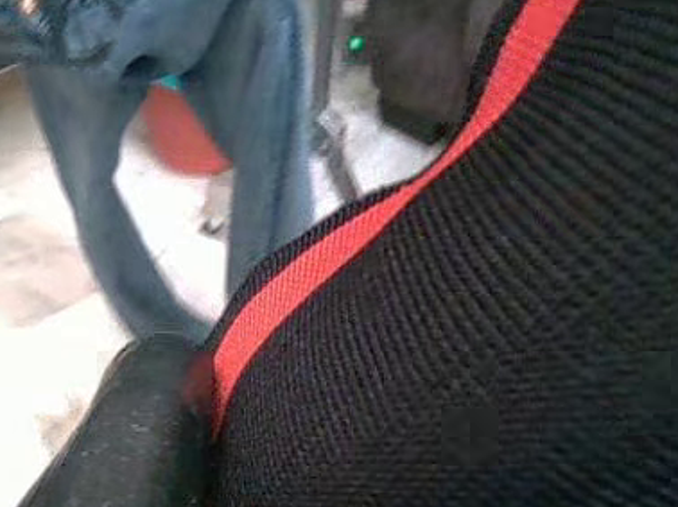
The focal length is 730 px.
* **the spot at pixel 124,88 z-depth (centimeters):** 58.8
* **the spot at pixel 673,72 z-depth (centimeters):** 5.6
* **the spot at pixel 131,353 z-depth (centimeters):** 8.4
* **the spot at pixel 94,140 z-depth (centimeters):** 65.7
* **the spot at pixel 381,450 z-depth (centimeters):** 5.9
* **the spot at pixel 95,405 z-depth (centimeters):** 7.3
